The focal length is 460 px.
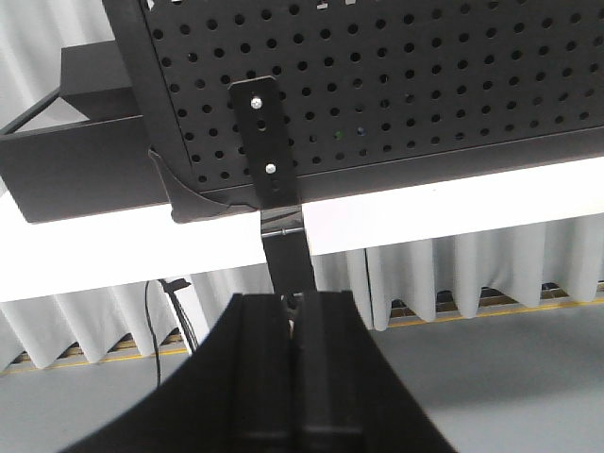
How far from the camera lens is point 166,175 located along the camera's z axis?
0.326 metres

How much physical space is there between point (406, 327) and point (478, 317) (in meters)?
0.202

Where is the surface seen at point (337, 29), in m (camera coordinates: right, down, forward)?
(0.028, -0.106, 0.279)

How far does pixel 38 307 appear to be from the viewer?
1339 millimetres

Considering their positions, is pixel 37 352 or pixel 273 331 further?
pixel 37 352

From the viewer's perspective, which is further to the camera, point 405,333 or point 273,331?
point 405,333

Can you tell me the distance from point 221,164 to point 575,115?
23.9cm

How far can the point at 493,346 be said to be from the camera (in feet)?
4.073

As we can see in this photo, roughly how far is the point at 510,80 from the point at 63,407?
1.409 metres

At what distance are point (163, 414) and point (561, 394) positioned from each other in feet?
4.202

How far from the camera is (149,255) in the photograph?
33.6 cm

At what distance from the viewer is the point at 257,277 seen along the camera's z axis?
4.277 ft

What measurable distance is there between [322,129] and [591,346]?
4.002 feet

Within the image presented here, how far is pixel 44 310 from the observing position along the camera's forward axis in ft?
4.446

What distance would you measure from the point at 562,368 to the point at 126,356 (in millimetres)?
1191

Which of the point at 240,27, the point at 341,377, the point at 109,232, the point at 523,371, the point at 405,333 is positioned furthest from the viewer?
the point at 405,333

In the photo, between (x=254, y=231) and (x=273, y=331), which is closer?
(x=273, y=331)

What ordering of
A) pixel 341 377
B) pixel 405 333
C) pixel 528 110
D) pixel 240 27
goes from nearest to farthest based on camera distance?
1. pixel 341 377
2. pixel 240 27
3. pixel 528 110
4. pixel 405 333

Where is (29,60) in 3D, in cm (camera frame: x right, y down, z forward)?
(-54.8, -30.8, 98.5)

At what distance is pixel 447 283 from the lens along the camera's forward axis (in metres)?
1.334

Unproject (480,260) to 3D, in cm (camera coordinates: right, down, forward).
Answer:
(51.1, 14.3, 125.8)

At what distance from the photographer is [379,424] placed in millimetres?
70

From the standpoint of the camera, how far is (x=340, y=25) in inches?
10.94
